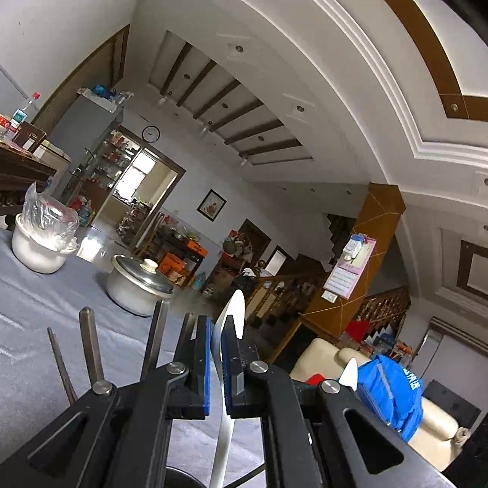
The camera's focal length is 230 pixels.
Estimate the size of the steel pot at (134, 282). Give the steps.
Physical size ≈ 19.3 cm
Edges: (106, 281), (173, 292)
Apparent size = √((173 − 106)² + (292 − 281)²) = 68 px
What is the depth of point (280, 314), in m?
3.734
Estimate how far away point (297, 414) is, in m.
0.051
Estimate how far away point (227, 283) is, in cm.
522.1
